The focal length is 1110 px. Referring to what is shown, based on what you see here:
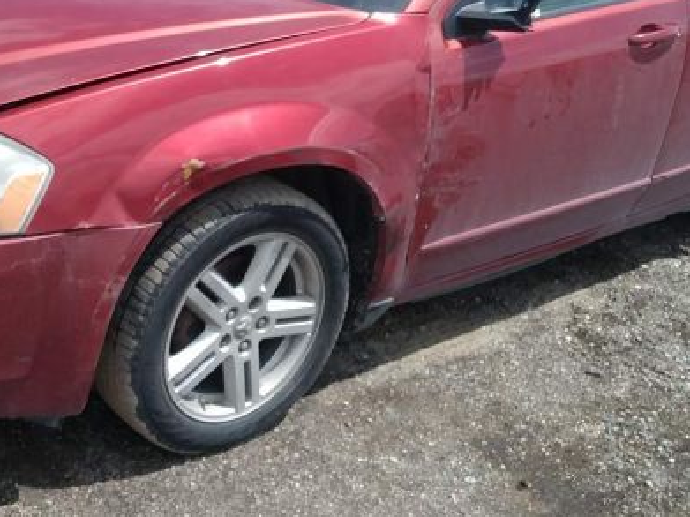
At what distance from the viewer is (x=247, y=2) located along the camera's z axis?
289 centimetres

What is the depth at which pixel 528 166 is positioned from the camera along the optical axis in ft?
11.4

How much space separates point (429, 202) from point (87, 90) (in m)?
1.14

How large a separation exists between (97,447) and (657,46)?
2.19 m

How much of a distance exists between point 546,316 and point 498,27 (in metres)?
1.36

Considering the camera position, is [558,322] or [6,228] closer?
[6,228]

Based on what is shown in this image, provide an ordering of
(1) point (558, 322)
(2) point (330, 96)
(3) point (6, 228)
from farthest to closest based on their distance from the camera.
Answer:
(1) point (558, 322), (2) point (330, 96), (3) point (6, 228)

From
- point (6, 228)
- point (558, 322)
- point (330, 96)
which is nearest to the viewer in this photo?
point (6, 228)

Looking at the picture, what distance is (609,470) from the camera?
3.31 m

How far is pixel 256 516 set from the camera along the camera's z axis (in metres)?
2.84

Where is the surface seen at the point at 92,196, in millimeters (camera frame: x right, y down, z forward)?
(-553, -134, 2400)

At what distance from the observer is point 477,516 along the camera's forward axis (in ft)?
9.86

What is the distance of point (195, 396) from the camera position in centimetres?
295

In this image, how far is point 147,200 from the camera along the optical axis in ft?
8.14

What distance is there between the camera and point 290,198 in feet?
9.23

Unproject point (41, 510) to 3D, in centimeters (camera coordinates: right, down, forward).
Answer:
(-75, 62, 272)

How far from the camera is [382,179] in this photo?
3.00 metres

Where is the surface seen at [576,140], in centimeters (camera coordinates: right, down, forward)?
(72, -37, 359)

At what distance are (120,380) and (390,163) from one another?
3.03ft

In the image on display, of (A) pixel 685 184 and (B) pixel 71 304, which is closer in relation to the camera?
(B) pixel 71 304

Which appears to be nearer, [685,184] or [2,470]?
[2,470]

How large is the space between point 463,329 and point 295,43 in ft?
4.95

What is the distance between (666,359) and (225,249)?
1.89 meters
